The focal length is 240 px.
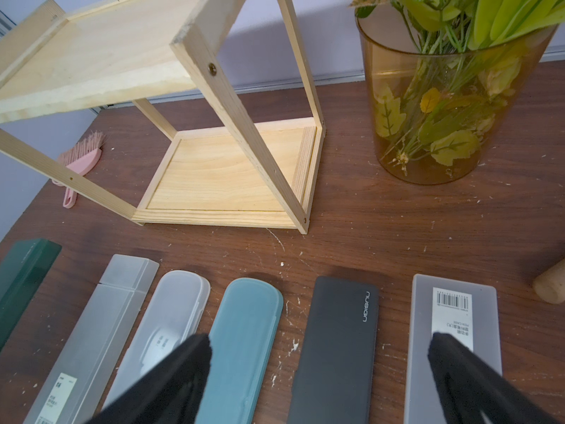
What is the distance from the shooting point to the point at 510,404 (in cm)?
5.1

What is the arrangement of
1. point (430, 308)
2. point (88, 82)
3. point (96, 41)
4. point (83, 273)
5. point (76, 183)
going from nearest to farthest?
point (88, 82) < point (430, 308) < point (96, 41) < point (76, 183) < point (83, 273)

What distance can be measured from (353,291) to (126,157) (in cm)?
58.9

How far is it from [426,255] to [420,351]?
0.319 ft

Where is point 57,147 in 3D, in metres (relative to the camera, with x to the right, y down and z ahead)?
(-0.595, -0.160, 0.704)

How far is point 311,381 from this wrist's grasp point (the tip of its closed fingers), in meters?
0.163

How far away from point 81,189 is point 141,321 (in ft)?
0.622

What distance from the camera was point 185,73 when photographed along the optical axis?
0.479 ft

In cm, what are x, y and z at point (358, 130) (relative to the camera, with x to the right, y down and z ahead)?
(12.5, -12.2, 37.4)

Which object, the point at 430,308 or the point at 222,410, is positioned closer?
the point at 430,308

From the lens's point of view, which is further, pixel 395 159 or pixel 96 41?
pixel 395 159

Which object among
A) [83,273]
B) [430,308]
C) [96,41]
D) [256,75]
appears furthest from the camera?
[256,75]

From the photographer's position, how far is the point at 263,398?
253 millimetres

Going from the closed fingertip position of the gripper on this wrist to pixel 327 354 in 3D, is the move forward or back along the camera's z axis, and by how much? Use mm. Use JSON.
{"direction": "forward", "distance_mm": 133}

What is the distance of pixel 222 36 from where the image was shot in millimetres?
154

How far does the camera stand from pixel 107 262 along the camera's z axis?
44.6 centimetres

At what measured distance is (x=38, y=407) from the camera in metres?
0.326

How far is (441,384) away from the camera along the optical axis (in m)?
0.081

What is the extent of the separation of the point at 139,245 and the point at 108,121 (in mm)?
462

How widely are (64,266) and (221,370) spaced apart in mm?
402

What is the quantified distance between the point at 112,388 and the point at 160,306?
0.096 metres

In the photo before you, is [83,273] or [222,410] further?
[83,273]

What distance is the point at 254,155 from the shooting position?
19.3cm

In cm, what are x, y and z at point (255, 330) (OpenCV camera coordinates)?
(-2.9, 12.6, 27.5)

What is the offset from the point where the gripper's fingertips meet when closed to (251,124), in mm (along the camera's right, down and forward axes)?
(-33, -114, 93)

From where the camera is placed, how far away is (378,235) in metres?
0.284

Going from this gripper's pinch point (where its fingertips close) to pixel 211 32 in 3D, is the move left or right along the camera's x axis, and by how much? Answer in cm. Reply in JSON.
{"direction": "left", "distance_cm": 5.2}
